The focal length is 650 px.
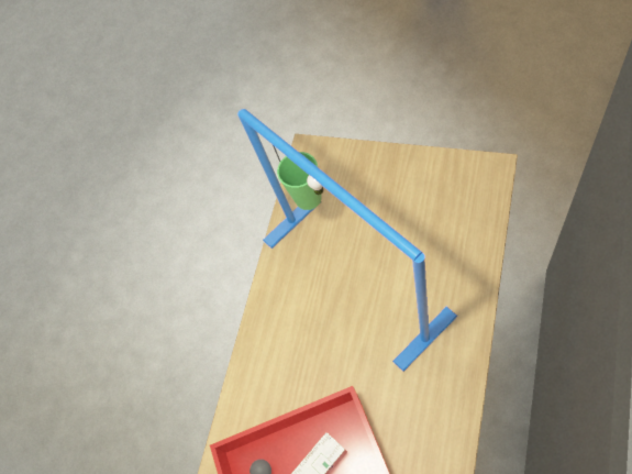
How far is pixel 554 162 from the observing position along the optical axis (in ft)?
7.156

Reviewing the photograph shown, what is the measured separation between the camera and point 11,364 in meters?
2.210

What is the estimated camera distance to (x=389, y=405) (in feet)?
4.237

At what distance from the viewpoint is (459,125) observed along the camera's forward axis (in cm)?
230.4

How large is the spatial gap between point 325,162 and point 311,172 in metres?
0.522

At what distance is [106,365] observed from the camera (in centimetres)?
214.7

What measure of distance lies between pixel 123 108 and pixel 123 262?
27.28 inches

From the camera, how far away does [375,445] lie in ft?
3.907

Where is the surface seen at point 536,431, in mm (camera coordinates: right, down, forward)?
(552, 487, 1645)

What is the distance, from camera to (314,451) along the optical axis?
1.236 metres

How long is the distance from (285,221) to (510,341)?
86.7 cm

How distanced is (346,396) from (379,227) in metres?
0.431

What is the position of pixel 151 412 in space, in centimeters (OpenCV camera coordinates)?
(-52.6, 56.1, 205.0)

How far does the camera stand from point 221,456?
4.125 feet

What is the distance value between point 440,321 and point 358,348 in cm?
17.5

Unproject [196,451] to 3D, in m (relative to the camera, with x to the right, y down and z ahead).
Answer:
(-0.367, 0.657, 1.973)

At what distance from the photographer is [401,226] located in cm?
145.4
